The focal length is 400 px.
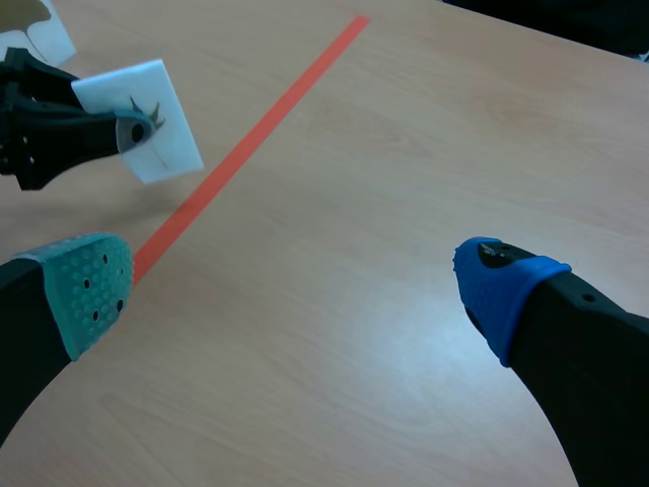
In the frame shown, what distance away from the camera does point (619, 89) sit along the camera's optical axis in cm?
48.1

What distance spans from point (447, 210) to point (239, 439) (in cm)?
26.1

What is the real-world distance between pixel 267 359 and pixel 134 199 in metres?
0.197

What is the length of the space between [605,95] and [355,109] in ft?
1.016

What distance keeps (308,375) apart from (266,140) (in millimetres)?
241

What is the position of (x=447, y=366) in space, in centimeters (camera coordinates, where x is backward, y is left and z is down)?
(-29.9, -8.8, 9.5)

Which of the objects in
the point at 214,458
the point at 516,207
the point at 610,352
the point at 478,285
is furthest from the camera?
the point at 516,207

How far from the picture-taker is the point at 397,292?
0.329 meters

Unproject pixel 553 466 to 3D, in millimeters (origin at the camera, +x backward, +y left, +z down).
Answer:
(-267, -152, 153)

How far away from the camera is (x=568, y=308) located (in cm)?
7.4

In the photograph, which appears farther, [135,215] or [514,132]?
[514,132]

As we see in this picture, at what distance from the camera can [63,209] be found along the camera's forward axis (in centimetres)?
35.5

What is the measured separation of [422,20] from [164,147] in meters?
0.420

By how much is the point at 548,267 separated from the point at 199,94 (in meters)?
0.440

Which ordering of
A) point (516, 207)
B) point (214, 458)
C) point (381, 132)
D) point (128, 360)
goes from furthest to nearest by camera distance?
point (381, 132)
point (516, 207)
point (128, 360)
point (214, 458)

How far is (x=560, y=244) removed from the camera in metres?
0.362

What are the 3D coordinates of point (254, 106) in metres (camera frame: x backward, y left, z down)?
(-0.436, 0.084, -0.149)

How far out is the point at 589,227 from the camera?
14.65 inches

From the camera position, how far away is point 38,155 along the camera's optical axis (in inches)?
9.69

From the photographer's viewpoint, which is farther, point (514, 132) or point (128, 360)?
point (514, 132)

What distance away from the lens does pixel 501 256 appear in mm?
93

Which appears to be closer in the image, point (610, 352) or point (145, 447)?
point (610, 352)

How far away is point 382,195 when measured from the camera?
1.248 feet
